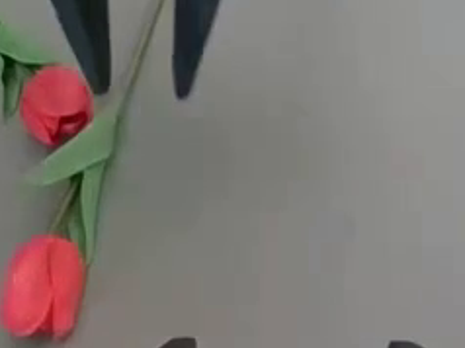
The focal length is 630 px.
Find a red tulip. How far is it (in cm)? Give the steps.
Pixel: (42, 298)
Endpoints: (34, 333), (54, 235)
Span in pixels = sqrt((54 - 34)^2 + (333 - 235)^2) = 100 px
Real span: about 4.1 cm
Distance from the camera = focal length * real span / span in pixels = 630 * 4.1 / 100 = 25.8 cm
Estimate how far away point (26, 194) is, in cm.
31.7
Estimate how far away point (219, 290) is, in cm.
27.0
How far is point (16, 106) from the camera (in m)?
0.36
